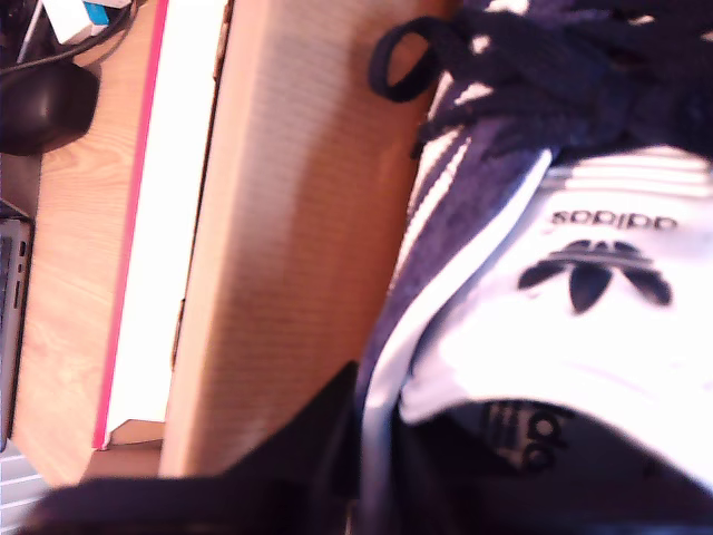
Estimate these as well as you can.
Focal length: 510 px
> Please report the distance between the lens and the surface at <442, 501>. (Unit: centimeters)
7.1cm.
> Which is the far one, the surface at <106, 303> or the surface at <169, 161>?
The surface at <106, 303>.
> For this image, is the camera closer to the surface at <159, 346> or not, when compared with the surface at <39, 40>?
Yes.
